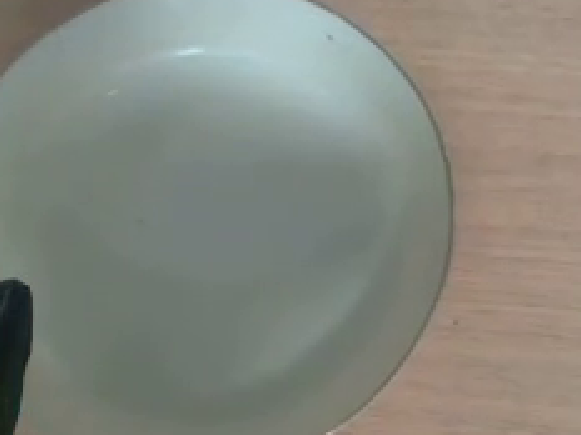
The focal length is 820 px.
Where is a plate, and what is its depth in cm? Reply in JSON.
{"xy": [201, 168], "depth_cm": 26.7}
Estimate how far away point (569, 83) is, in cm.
26.5
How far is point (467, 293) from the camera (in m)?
0.252
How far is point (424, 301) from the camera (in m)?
0.241
